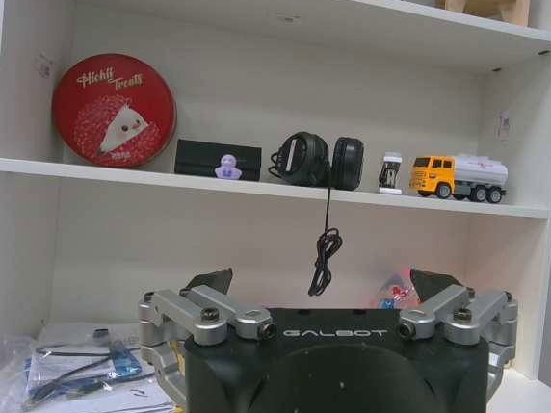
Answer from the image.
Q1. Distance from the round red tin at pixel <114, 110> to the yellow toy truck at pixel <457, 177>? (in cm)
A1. 69

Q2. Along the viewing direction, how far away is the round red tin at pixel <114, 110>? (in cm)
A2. 71

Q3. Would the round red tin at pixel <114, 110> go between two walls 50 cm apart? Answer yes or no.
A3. yes

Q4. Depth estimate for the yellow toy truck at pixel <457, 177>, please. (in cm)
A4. 77

